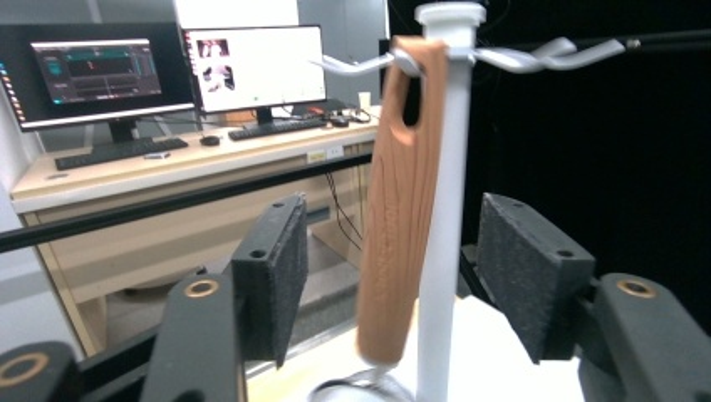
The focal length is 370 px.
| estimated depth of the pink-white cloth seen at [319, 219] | Not in the image. |
